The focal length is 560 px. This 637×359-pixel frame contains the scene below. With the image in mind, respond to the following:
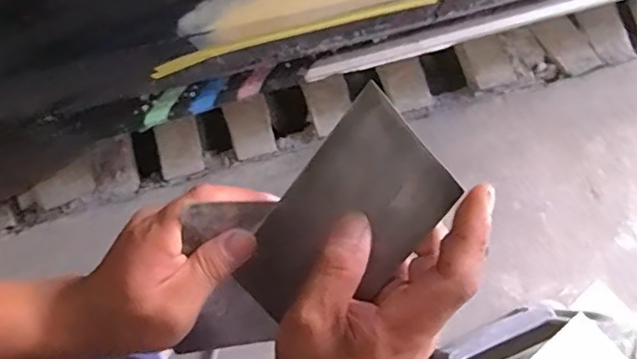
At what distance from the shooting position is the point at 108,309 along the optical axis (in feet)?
0.98

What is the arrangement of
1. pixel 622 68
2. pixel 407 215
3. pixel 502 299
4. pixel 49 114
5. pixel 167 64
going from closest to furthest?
pixel 407 215
pixel 167 64
pixel 49 114
pixel 502 299
pixel 622 68

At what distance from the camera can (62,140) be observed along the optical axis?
1216 millimetres

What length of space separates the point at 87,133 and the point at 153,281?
997 millimetres

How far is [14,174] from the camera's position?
4.247 ft

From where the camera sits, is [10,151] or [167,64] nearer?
[167,64]

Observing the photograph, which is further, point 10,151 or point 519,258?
point 519,258

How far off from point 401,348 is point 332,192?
0.09m

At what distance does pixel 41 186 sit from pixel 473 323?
1114 mm

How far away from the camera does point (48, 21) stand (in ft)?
2.64

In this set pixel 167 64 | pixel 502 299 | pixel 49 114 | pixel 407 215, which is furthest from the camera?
pixel 502 299

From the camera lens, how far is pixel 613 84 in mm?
1516

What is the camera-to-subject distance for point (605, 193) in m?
1.40

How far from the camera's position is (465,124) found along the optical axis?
57.09 inches

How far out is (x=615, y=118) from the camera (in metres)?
1.47

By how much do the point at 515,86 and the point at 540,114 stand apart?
0.10m

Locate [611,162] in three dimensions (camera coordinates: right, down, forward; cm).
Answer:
(74.8, -4.3, 142.9)

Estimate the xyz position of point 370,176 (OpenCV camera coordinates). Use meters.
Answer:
(0.027, -0.001, 0.293)

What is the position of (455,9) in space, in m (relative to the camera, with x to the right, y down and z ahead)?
(0.267, -0.331, 1.088)

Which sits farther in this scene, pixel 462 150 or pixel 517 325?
pixel 462 150

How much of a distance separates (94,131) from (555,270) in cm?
109.6

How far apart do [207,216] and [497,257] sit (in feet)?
3.88

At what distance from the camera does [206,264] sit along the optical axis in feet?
1.01
